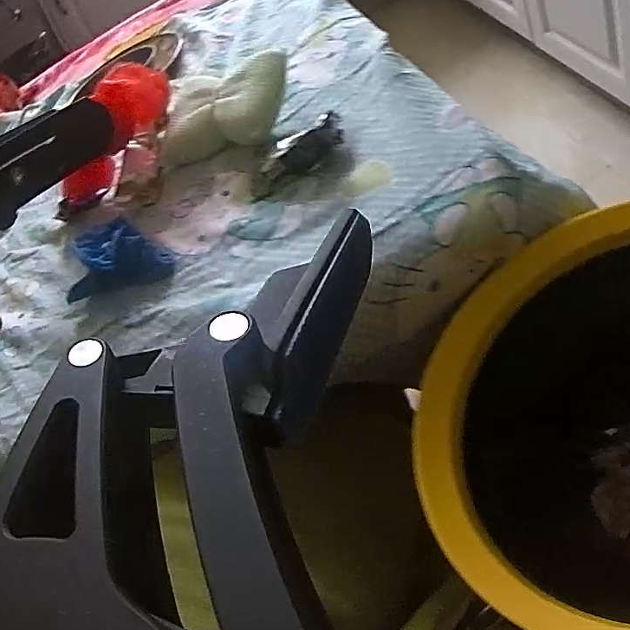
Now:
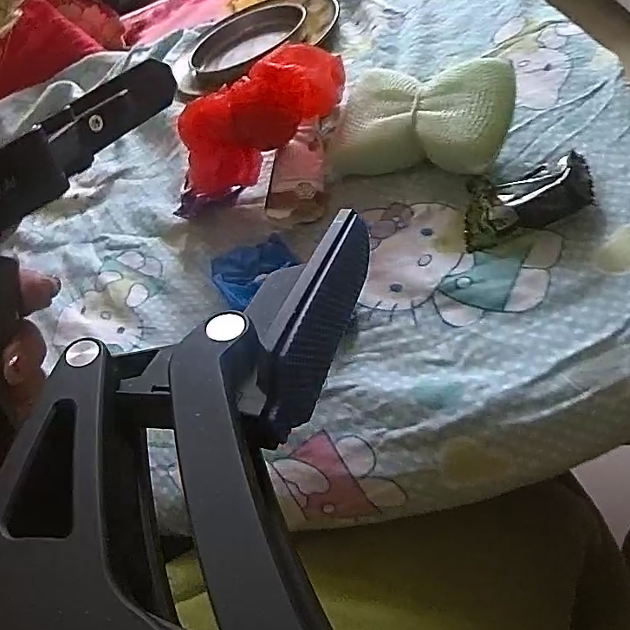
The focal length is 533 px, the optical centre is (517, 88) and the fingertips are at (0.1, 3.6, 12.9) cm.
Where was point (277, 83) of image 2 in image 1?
[114, 97]
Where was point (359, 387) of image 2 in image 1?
[167, 310]
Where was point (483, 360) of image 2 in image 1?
[253, 277]
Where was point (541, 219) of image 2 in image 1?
[301, 166]
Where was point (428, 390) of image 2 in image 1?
[210, 303]
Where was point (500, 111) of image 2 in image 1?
[271, 88]
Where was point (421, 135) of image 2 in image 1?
[218, 118]
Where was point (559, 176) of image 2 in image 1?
[309, 128]
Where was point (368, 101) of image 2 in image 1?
[185, 103]
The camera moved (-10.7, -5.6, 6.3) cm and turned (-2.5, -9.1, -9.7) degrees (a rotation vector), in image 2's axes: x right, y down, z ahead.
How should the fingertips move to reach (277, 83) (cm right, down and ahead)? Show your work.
Match in image 1: (114, 97)
Lens distortion: too large to triangulate
Depth ≈ 31.3 cm
Right of the camera ≈ -15.2 cm
Down from the camera ≈ -0.3 cm
From the fingertips = (right, down, depth) - fingertips = (-15.2, -0.3, 31.3) - (0.1, 3.6, 12.9) = (-15.3, -3.9, 18.4) cm
Would closing now pinch that exact spot? no
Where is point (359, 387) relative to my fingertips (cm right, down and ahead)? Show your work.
Match in image 1: (167, 310)
Lens distortion: large, but it mostly cancels out here
With the camera's turn undone = (167, 310) rotated by (2.5, 9.1, 9.7) degrees = (255, 217)
Disparity in y = 217 - 387 = -170 px
Pixels from centre = 217 - 88 = 129 px
Depth = (focal length × move down - pixels from centre × move ahead) / disparity = (533 × (-5.6) - 129 × 6.3) / (-170) = (-2984.8 - 812.7) / (-170) = -3797.5 / (-170) = 22.3 cm
Right of the camera ≈ -7.8 cm
Down from the camera ≈ 14.7 cm
From the fingertips = (right, down, depth) - fingertips = (-7.8, 14.7, 22.3) - (0.1, 3.6, 12.9) = (-7.9, 11.1, 9.4) cm
Would closing now pinch that exact spot? no
